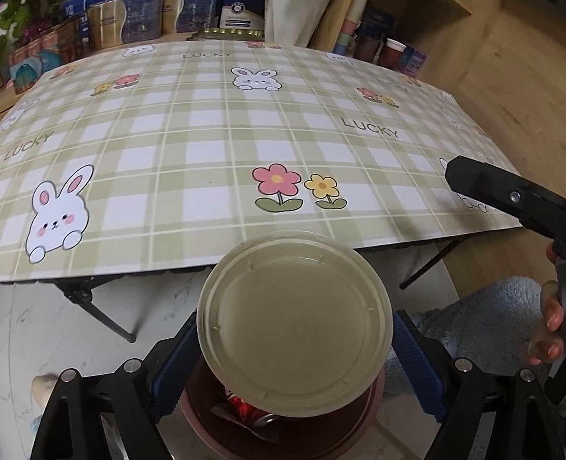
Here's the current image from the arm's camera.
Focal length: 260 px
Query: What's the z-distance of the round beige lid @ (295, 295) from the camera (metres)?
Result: Approximately 0.112 metres
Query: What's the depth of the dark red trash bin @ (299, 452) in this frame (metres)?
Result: Approximately 0.226 metres
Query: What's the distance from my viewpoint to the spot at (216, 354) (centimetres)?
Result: Approximately 9.7 centimetres
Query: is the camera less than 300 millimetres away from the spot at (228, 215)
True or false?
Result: True
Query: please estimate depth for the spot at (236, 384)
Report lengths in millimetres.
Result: Approximately 91 millimetres
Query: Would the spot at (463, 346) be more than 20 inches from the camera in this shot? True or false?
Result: False
